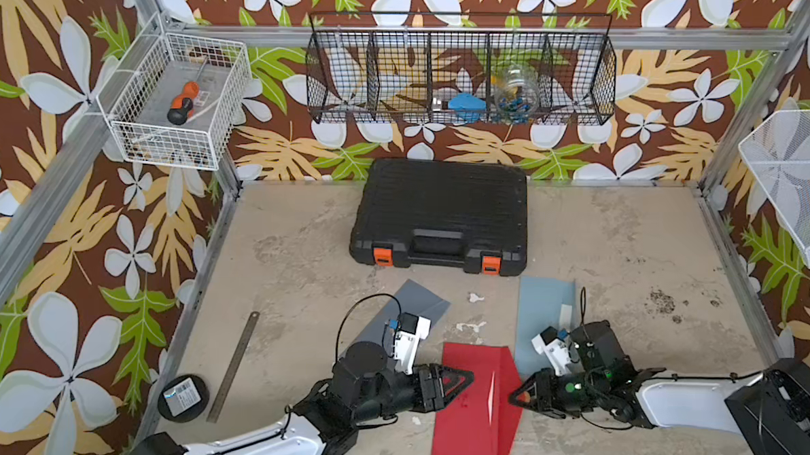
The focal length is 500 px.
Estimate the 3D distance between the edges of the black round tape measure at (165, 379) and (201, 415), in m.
0.097
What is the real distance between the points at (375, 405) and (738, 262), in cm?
91.0
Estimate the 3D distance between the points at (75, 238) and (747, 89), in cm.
127.5
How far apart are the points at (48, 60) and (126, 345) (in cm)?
46.0
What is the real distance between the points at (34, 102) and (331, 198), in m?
0.617
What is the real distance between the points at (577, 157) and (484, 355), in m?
0.552
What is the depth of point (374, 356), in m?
0.670
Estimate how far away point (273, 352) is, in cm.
95.8
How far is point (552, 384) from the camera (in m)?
0.805
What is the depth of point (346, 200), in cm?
120.0
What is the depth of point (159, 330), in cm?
97.0
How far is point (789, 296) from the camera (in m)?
0.987
